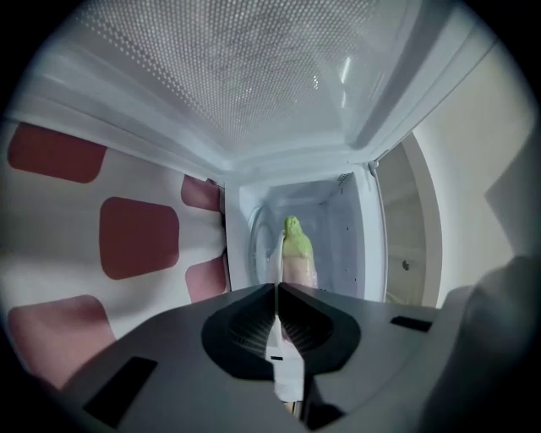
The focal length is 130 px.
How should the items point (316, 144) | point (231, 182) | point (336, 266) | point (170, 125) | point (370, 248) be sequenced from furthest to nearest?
point (336, 266) → point (231, 182) → point (370, 248) → point (316, 144) → point (170, 125)

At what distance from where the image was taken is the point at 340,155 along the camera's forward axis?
0.426 ft

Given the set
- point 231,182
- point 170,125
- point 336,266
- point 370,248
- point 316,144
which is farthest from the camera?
point 336,266

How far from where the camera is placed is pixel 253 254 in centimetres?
21.3

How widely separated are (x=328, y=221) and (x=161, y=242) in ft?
1.316

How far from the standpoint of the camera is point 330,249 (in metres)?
0.382

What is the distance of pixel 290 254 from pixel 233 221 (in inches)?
4.42

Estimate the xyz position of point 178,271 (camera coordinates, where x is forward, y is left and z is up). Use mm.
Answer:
(120, 106, -60)

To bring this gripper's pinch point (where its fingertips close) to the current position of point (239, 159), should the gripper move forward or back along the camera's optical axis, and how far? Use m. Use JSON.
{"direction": "forward", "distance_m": 0.025}

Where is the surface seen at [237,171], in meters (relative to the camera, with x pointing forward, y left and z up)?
(0.158, 0.045, 0.062)

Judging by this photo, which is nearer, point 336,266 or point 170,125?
point 170,125

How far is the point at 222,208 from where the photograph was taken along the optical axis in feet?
0.711

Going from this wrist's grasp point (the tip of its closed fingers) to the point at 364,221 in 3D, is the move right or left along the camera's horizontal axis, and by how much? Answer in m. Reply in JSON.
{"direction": "right", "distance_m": 0.118}

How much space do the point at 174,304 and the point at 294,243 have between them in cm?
14.6

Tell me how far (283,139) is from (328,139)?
0.045 m

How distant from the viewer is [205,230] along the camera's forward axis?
0.573 ft

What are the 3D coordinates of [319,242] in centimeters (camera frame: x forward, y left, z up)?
(39.3, -15.4, -7.6)

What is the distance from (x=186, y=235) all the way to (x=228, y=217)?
72 millimetres

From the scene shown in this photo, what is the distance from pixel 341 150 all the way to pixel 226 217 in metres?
0.183

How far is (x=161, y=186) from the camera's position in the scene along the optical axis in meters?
0.110

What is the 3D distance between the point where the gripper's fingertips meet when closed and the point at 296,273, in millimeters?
19

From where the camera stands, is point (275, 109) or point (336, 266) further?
point (336, 266)

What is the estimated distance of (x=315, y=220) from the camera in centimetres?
39.8

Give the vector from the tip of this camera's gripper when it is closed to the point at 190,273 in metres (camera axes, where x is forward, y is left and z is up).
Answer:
(0.026, 0.109, -0.014)

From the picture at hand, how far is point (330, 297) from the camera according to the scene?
0.237 ft

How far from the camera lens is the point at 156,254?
9.9cm

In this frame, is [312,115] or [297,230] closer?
[312,115]
